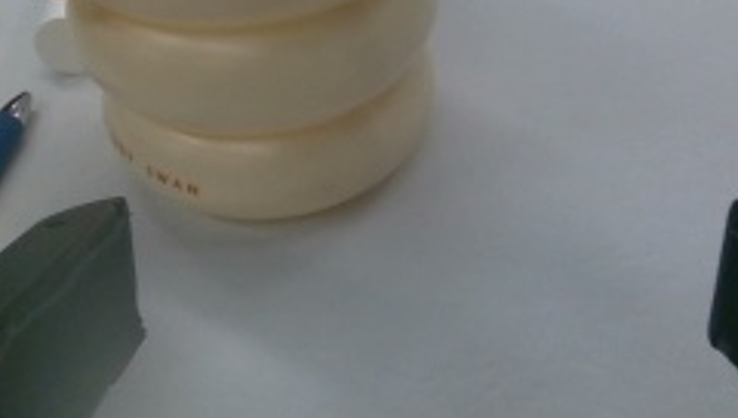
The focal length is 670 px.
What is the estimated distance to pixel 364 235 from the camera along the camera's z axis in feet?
0.63

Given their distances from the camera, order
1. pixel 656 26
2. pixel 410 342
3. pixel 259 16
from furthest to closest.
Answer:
pixel 656 26 → pixel 410 342 → pixel 259 16

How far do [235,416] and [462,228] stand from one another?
0.264 feet

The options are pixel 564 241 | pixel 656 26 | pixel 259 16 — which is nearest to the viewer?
pixel 259 16

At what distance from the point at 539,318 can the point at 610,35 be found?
13.5 cm

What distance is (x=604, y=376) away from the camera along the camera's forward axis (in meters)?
0.16

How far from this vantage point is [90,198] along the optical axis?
0.21 m

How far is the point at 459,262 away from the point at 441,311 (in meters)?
0.02

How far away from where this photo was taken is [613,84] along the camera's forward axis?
235 mm

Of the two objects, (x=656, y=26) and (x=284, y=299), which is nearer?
(x=284, y=299)

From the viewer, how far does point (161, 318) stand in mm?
176

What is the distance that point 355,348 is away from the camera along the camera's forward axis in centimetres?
16.8

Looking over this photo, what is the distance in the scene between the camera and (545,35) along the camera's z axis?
0.841ft

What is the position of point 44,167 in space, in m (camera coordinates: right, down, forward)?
(-0.106, -0.014, 0.215)

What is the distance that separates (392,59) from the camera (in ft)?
0.55

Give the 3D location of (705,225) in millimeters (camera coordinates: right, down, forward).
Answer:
(96, 5, 191)

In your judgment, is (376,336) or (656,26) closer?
(376,336)

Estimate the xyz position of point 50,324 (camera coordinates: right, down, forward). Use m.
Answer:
(-0.034, 0.012, 0.071)

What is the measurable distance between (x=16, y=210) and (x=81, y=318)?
0.15 meters

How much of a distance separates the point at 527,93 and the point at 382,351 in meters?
0.11

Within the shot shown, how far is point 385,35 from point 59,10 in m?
0.14

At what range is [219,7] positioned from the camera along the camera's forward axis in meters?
0.14

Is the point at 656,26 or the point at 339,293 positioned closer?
the point at 339,293
